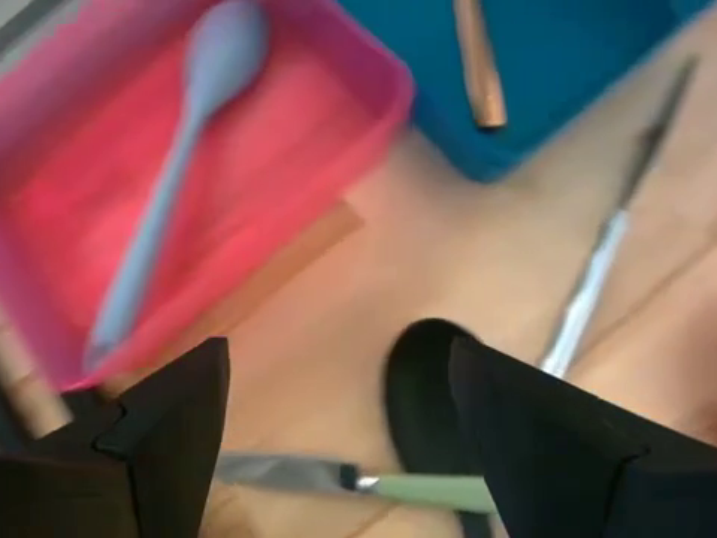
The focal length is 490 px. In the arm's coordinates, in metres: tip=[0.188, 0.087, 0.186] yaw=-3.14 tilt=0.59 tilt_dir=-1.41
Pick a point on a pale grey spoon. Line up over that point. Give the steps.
Pale grey spoon: at (178, 168)
Spot straight below the gripper: (348, 378)
Offset right in the picture: about -0.107 m
Offset up in the picture: about 0.134 m
Picture right, in the arm's axes = (cos(yaw), sin(yaw)) = (cos(-3.14), sin(-3.14)) = (-1.000, -0.002)
Picture up, in the arm's axes = (-sin(yaw), cos(yaw)) = (0.002, -1.000)
Move = offset right * picture right + offset up * picture up = -0.107 * (-1.000, -0.002) + 0.134 * (0.002, -1.000) = (0.107, -0.134) m
Target = tip + move = (0.188, 0.087) + (0.107, -0.134) = (0.295, -0.047) m
Distance to move = sqrt(0.107^2 + (-0.134)^2) = 0.171 m
Lined up before the move (within 0.02 m)? 0.171 >= 0.02, so no
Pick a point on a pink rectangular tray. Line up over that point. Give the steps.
Pink rectangular tray: at (9, 150)
Spot straight below the gripper: (348, 378)
Offset right in the picture: about -0.234 m
Offset up in the picture: about 0.156 m
Picture right, in the arm's axes = (cos(yaw), sin(yaw)) = (cos(-3.14), sin(-3.14)) = (-1.000, -0.002)
Picture up, in the arm's axes = (-sin(yaw), cos(yaw)) = (0.002, -1.000)
Move = offset right * picture right + offset up * picture up = -0.234 * (-1.000, -0.002) + 0.156 * (0.002, -1.000) = (0.234, -0.156) m
Target = tip + move = (0.188, 0.087) + (0.234, -0.156) = (0.422, -0.069) m
Distance to move = sqrt(0.234^2 + (-0.156)^2) = 0.281 m
Lined up before the move (within 0.02 m)? 0.281 >= 0.02, so no
